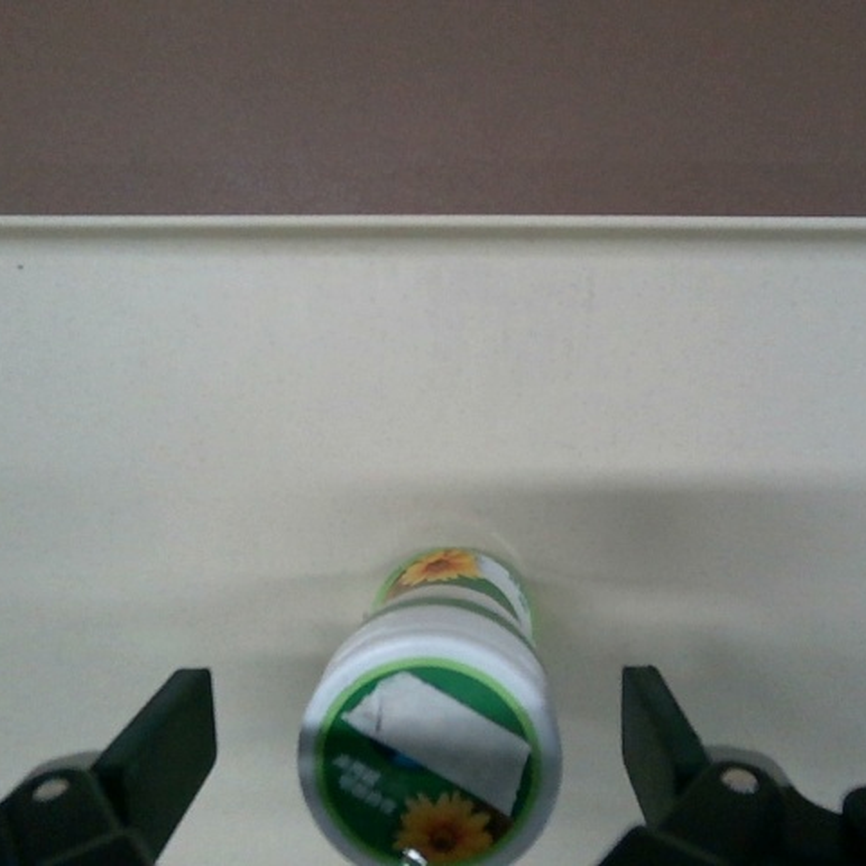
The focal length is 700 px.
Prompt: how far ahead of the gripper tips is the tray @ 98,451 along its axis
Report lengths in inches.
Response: Something like 2.9 in.

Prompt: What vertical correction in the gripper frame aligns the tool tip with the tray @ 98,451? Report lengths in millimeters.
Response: You'd move 38 mm up.

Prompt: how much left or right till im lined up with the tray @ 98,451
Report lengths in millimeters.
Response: 110 mm to the left, roughly.

